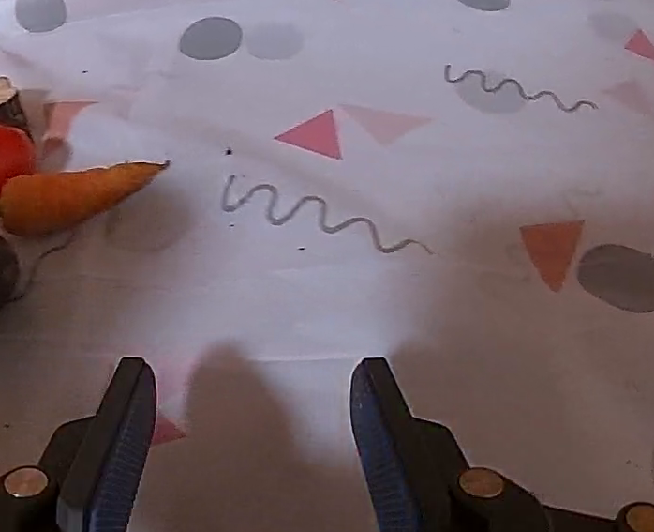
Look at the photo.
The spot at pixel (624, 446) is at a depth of 0.13 metres.
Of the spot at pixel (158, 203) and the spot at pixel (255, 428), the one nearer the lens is the spot at pixel (255, 428).
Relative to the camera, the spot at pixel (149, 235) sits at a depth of 0.18 metres.
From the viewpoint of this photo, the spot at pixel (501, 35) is 0.25 metres away.
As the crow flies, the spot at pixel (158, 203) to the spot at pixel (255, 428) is 0.09 metres.
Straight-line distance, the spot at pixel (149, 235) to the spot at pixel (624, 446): 0.15 metres.
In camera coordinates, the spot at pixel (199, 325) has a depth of 0.15 metres.
